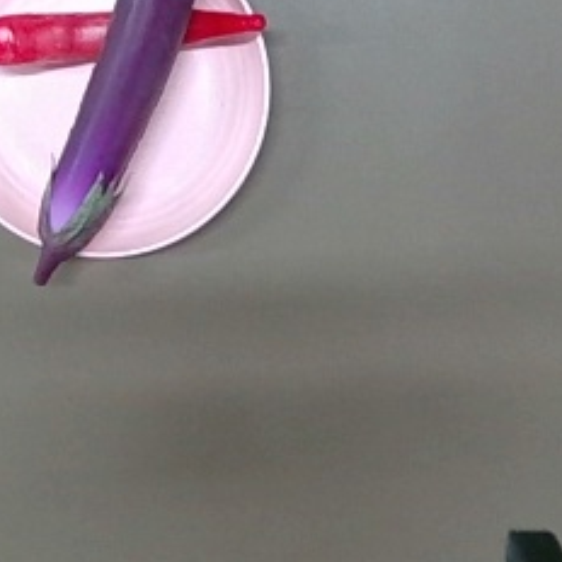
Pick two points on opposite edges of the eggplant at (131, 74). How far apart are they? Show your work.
Actual size ≈ 3.9 cm
Endpoints: (95, 63), (164, 84)
Size in the image = sqrt((164 - 95)^2 + (84 - 63)^2) = 72 px
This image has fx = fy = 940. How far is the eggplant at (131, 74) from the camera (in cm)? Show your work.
Distance = focal length * actual size / size in the image = 940 * 3.9 / 72 = 50.9 cm
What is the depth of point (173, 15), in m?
0.50
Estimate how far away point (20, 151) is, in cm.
56.5
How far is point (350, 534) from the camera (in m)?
0.60
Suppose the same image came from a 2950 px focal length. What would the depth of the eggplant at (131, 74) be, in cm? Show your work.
Distance = focal length * actual size / size in the image = 2950 * 3.9 / 72 = 159.8 cm
